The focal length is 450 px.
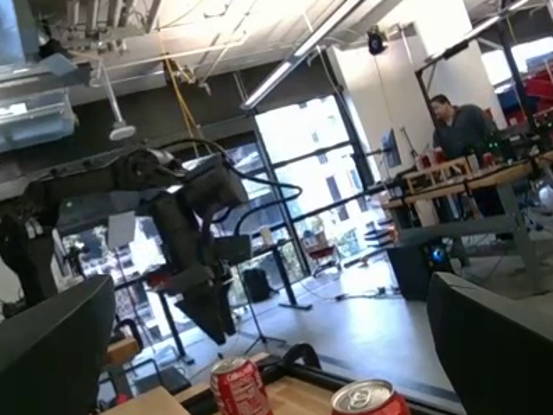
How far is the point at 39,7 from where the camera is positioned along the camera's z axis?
9.370 ft

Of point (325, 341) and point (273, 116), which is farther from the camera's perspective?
point (273, 116)

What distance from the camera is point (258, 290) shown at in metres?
4.71

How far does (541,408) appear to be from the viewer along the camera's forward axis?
7.5 centimetres

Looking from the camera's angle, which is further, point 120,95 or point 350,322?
point 120,95

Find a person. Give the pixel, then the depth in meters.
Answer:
(461, 127), 3.642 meters

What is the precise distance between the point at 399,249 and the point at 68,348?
3.83 meters

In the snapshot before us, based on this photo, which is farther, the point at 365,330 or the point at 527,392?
the point at 365,330

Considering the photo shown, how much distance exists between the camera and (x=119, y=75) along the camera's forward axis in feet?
14.19

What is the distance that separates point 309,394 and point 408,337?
2.42 meters

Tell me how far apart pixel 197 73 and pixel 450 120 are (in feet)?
8.48

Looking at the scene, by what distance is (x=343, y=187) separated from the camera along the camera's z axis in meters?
5.17

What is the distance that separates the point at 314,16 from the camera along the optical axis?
4.50 meters

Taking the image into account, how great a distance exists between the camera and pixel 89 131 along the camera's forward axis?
4.54 metres

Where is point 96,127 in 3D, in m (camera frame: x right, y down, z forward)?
(-1.847, -0.823, 4.564)

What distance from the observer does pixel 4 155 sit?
4221 millimetres

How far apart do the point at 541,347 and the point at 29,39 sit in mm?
3443

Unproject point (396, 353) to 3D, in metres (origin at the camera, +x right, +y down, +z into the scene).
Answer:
(0.712, 0.873, 2.764)
